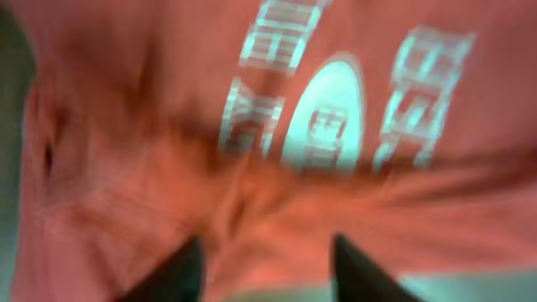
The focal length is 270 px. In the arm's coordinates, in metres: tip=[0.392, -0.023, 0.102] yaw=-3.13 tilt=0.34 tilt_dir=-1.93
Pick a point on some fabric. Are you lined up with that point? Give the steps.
Fabric: at (260, 125)
Spot straight below the gripper: (249, 175)
Error right in the picture ≈ 0.008 m
Error up in the picture ≈ 0.038 m
Picture right, in the arm's axes = (cos(yaw), sin(yaw)) = (cos(-3.13), sin(-3.13)) = (-1.000, -0.012)
Picture up, in the arm's axes = (-sin(yaw), cos(yaw)) = (0.012, -1.000)
Move = error right × picture right + error up × picture up = 0.008 × (-1.000, -0.012) + 0.038 × (0.012, -1.000) = (-0.008, -0.038) m
New position = tip + move = (0.392, -0.023) + (-0.008, -0.038) = (0.384, -0.061) m
Length of the move = √((-0.008)² + (-0.038)²) = 0.039 m
Lined up (within 0.02 m)? 0.039 ≥ 0.02, so no
